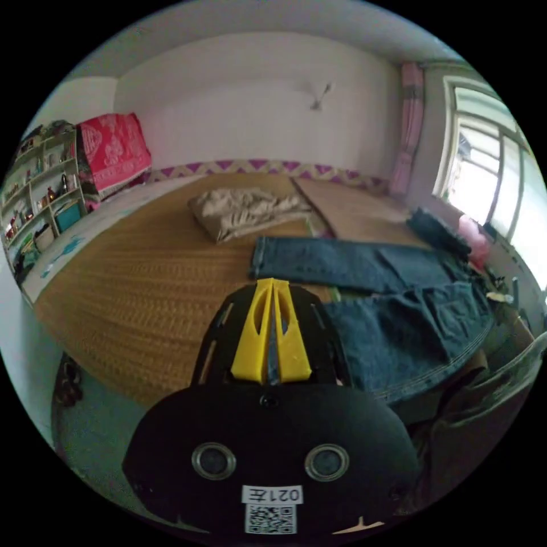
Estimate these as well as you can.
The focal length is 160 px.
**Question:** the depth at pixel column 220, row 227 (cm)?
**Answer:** 39.0

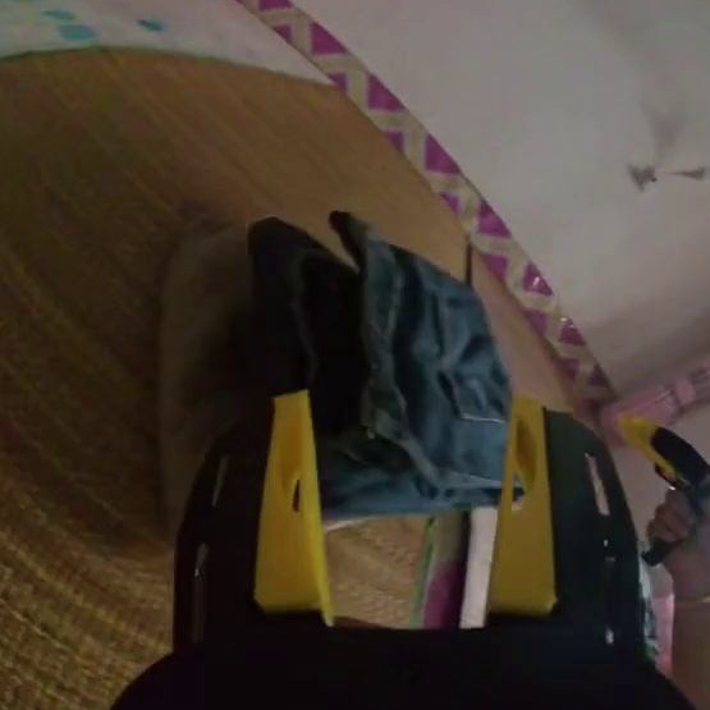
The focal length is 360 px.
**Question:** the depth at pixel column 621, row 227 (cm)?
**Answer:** 137.6

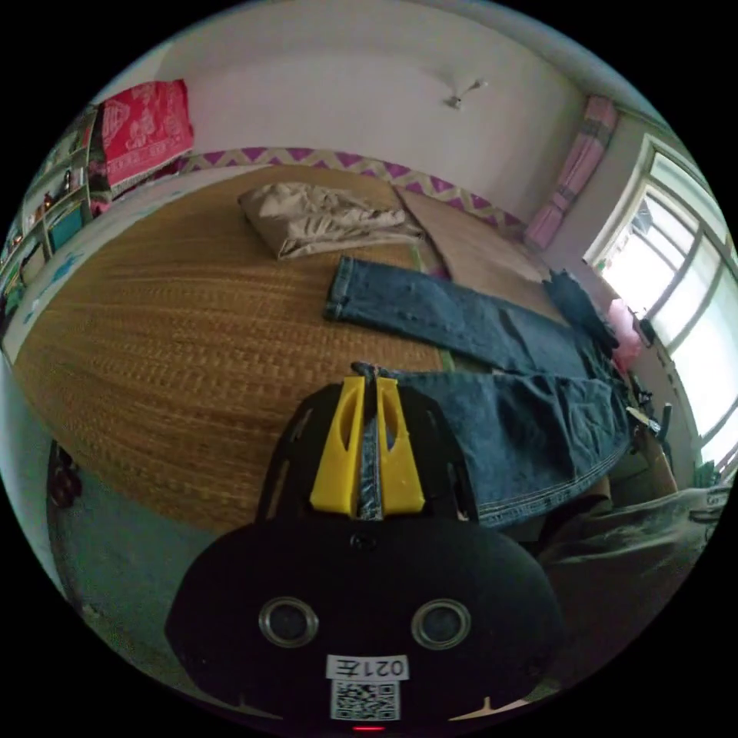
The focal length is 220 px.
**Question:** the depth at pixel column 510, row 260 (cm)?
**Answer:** 84.9

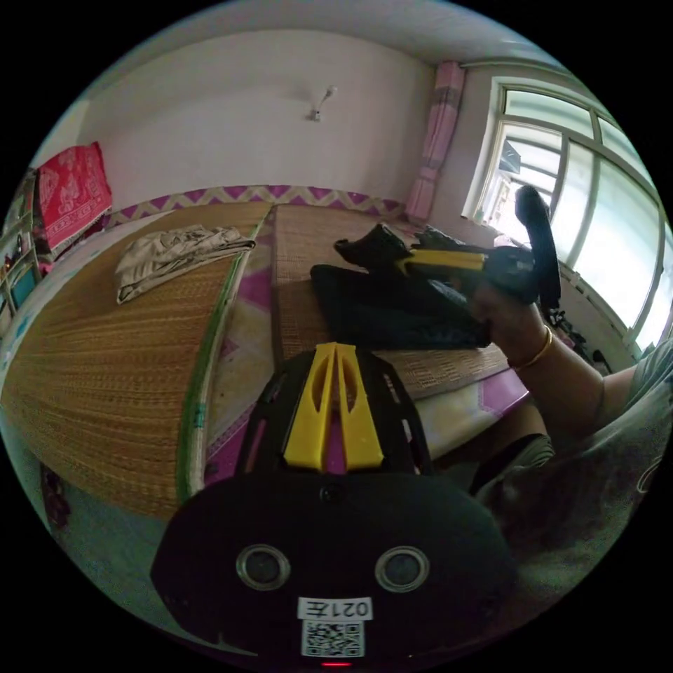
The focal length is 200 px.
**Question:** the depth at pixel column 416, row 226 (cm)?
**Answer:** 166.0

